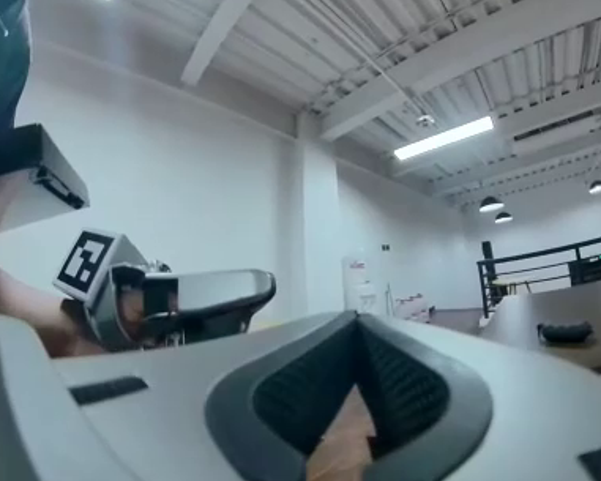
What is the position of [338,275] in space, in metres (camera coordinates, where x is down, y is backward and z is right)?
(0.370, -2.512, 0.386)

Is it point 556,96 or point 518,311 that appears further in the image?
point 556,96

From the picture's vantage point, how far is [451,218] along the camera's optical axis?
510.4 cm

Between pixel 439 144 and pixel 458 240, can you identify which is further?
pixel 458 240

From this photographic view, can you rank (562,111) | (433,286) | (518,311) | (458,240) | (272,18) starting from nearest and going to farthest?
(518,311) → (272,18) → (562,111) → (433,286) → (458,240)

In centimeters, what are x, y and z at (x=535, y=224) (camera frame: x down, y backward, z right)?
(-9.2, -402.9, 554.8)

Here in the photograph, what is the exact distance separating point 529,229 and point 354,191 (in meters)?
4.88

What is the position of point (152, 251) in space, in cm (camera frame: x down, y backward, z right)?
(11.6, -177.1, -112.3)

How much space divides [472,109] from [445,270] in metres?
3.52

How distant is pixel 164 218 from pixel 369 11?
2.22 meters

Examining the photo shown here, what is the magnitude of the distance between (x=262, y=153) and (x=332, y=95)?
963 mm

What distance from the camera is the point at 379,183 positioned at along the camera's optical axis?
3.49 metres

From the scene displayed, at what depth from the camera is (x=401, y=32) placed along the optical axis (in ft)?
4.34

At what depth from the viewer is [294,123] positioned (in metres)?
2.52

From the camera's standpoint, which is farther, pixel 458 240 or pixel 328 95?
pixel 458 240

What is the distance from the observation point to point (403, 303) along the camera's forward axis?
337.9 cm

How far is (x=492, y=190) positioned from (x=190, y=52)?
6364 mm

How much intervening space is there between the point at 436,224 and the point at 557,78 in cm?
358.5

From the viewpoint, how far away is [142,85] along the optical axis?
1.68m

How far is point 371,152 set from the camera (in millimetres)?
3358

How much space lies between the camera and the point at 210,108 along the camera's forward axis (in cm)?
203.9

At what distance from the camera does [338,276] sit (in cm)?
251.3

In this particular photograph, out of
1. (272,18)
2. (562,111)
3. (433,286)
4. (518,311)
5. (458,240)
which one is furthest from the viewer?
(458,240)
